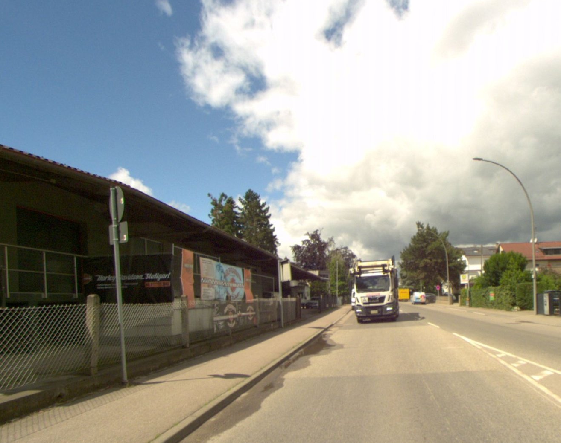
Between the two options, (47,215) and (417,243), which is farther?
(417,243)

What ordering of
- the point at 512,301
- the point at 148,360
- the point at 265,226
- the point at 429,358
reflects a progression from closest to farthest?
the point at 429,358, the point at 148,360, the point at 512,301, the point at 265,226

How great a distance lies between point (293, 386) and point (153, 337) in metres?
5.60

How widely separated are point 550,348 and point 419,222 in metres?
52.0

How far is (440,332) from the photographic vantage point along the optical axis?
14471mm

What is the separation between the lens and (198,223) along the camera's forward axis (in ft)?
48.1

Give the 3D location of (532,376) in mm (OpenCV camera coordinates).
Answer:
(4700, 2815, 6095)

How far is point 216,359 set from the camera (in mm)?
10153

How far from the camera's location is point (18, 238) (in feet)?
42.9

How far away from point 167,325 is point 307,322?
14012 millimetres

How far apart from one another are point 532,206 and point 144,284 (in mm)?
21779

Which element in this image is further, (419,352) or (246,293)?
(246,293)

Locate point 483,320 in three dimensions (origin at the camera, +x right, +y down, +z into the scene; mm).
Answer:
(11558, 5439, 19799)

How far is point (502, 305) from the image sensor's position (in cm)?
2694

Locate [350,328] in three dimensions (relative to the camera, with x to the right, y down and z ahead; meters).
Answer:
(3.76, 5.61, 19.86)

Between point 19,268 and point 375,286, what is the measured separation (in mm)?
17162

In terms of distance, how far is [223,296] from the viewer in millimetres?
14880

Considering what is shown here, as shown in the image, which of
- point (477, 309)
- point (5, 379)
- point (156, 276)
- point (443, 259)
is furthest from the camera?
point (443, 259)

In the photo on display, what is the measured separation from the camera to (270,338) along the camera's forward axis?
14.6 m

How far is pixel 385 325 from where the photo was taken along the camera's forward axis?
65.8ft

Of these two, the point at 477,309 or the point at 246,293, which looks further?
the point at 477,309

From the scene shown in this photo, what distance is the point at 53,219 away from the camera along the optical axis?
14279 mm

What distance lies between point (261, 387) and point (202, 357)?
336cm
